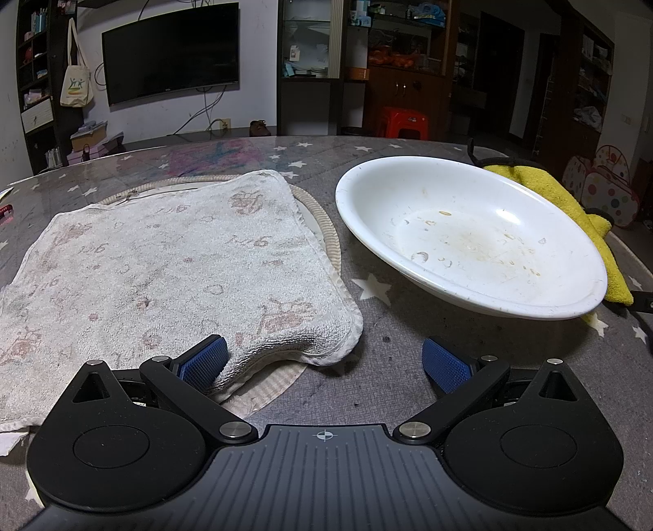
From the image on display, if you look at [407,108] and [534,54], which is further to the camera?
[534,54]

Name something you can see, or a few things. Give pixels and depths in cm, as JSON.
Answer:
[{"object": "round striped mat", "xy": [322, 228], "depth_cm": 25.2}, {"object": "white towel", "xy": [163, 266], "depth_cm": 20.8}, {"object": "white shallow bowl", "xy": [469, 233], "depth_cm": 25.0}]

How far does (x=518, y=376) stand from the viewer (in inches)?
3.23

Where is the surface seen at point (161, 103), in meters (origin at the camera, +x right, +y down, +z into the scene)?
(-1.207, -1.219, 1.786)

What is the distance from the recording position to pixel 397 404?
13.1 cm

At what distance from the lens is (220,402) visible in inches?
4.96

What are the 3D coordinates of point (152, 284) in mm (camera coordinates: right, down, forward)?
(-122, 11, 191)

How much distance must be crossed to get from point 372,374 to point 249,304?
0.278ft

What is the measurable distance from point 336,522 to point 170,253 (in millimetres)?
227

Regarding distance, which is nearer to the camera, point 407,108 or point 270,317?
point 270,317

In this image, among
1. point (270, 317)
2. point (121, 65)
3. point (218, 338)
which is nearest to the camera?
point (218, 338)

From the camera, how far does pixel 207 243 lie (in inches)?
9.16

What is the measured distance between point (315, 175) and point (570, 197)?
28.7cm

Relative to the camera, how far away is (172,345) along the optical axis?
0.502 ft

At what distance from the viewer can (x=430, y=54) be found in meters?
2.018

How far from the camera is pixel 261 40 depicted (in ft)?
5.429

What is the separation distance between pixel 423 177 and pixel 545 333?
192 millimetres

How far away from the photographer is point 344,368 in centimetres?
14.7
